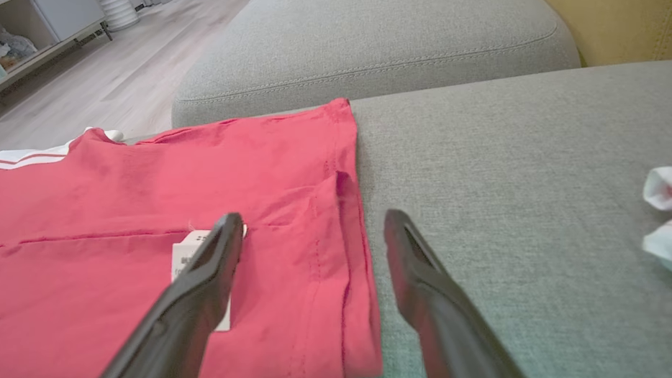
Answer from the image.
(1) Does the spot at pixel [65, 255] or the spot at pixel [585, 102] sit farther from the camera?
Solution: The spot at pixel [585, 102].
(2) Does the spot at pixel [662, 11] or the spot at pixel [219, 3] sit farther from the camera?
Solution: The spot at pixel [219, 3].
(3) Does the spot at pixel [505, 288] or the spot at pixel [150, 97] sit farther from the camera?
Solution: The spot at pixel [150, 97].
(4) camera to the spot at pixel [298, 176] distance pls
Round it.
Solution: Approximately 20 cm.
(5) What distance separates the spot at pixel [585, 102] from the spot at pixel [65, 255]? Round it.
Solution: Approximately 32 cm.
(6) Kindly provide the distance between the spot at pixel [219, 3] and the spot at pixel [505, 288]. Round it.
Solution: Approximately 303 cm.
